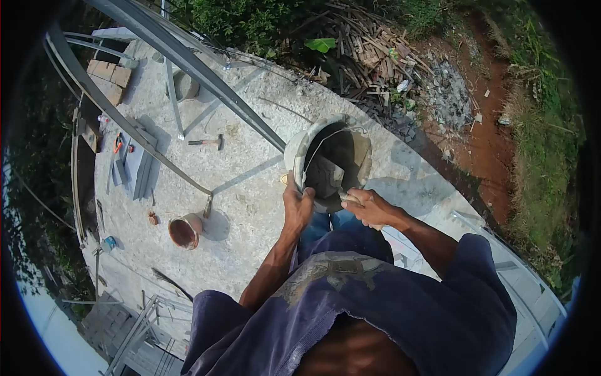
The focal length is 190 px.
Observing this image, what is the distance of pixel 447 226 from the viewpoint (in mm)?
1458

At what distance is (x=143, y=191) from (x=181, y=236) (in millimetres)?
594

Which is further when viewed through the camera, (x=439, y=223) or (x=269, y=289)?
(x=439, y=223)

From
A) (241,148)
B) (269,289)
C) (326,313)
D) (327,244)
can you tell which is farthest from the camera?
(241,148)

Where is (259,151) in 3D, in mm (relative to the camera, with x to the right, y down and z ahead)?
(-259, -260, 1265)

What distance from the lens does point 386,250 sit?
512 mm

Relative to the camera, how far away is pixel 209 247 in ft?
5.068

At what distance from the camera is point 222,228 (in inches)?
58.24

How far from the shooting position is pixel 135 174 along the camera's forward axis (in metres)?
1.174

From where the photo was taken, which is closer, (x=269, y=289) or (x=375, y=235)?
(x=269, y=289)

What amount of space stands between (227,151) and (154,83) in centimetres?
95.6

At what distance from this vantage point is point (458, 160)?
6.089 m

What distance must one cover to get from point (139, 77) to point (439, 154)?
8.646 m

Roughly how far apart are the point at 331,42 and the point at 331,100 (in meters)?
2.604

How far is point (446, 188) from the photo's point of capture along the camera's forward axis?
1.293 metres

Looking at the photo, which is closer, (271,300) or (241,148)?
(271,300)

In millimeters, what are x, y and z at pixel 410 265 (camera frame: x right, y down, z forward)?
(1045, 696, 1474)

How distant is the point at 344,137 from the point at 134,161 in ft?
5.237

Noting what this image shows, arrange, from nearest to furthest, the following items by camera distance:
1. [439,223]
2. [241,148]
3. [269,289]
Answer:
[269,289] → [241,148] → [439,223]

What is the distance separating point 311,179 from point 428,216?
1.495 metres

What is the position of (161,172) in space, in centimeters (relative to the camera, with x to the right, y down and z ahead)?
(-115.3, -14.6, 132.3)

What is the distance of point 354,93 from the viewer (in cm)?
473.6

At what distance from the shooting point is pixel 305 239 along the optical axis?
0.619 metres
